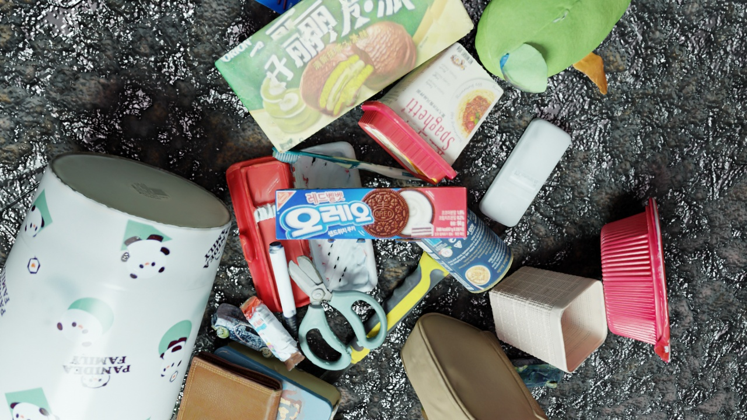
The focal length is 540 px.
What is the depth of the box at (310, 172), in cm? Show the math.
Endpoints: (247, 160), (280, 311)
Real size ≈ 19.1 cm
Apparent size = sqrt((280 - 247)^2 + (311 - 160)^2) = 155 px
Depth = focal length * real size / apparent size = 540 * 19.1 / 155 = 66.5 cm
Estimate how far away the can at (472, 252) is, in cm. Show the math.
Endpoints: (425, 238), (480, 292)
Real size ≈ 9.4 cm
Apparent size = sqrt((480 - 425)^2 + (292 - 238)^2) = 77 px
Depth = focal length * real size / apparent size = 540 * 9.4 / 77 = 65.9 cm
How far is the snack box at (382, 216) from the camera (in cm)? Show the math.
Endpoints: (275, 214), (466, 212)
Real size ≈ 20.8 cm
Apparent size = sqrt((466 - 275)^2 + (214 - 212)^2) = 191 px
Depth = focal length * real size / apparent size = 540 * 20.8 / 191 = 58.8 cm
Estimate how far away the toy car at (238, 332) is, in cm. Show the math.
Endpoints: (225, 303), (264, 356)
Real size ≈ 8.6 cm
Apparent size = sqrt((264 - 225)^2 + (356 - 303)^2) = 66 px
Depth = focal length * real size / apparent size = 540 * 8.6 / 66 = 70.4 cm
